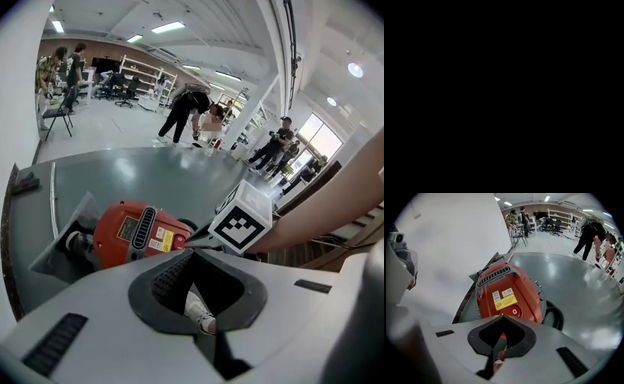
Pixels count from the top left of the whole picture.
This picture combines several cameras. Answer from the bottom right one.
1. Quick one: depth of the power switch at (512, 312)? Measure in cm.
13.4 cm
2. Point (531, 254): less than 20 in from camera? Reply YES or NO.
NO
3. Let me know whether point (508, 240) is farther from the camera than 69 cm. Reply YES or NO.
YES
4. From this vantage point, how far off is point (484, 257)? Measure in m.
0.949 m
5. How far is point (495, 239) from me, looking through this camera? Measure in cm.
106.0 cm
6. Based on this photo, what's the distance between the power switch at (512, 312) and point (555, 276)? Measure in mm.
764 mm
